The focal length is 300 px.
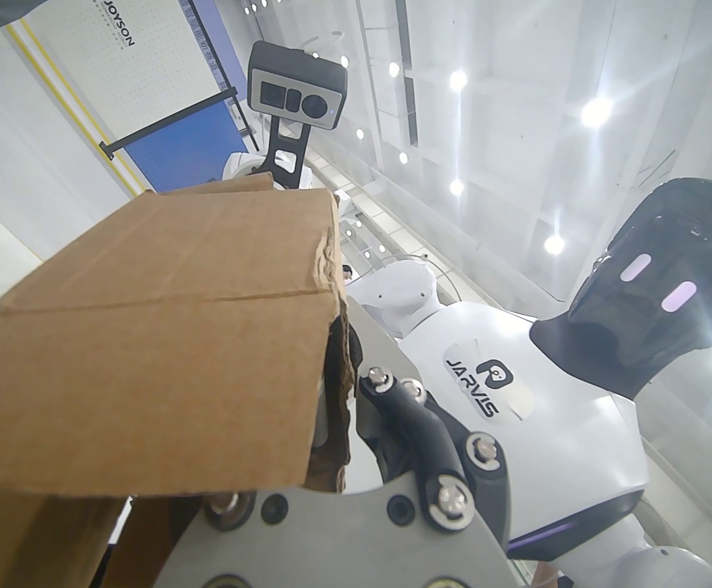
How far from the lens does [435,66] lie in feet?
14.627

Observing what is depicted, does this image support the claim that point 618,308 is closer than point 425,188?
Yes

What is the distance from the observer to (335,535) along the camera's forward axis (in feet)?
0.168

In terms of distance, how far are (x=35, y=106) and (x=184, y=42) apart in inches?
42.61

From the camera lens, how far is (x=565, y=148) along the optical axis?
369.1 cm

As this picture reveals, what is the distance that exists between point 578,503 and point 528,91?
4767 mm

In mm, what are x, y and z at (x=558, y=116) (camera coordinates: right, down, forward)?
(2436, -2129, 3547)

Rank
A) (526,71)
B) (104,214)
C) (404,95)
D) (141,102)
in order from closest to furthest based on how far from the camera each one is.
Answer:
(104,214), (141,102), (526,71), (404,95)

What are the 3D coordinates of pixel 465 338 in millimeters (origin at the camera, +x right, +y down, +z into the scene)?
(128, 52, 350)

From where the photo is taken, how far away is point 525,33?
3.328 meters

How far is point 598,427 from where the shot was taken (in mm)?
282

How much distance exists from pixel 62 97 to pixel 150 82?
0.626 metres

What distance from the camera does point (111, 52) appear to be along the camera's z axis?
1905mm

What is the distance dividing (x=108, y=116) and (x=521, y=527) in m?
3.276

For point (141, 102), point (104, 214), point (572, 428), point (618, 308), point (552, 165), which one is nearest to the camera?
point (572, 428)

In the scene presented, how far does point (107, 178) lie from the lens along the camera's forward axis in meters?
2.137

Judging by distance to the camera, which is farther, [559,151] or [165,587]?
[559,151]

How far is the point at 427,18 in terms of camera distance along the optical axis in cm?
412.7

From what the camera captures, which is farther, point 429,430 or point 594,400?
point 594,400

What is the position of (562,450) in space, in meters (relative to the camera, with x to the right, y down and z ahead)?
(0.187, 0.141, 0.263)

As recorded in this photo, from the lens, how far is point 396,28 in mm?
4571

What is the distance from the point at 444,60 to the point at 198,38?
365.9 cm

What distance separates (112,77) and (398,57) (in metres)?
4.432
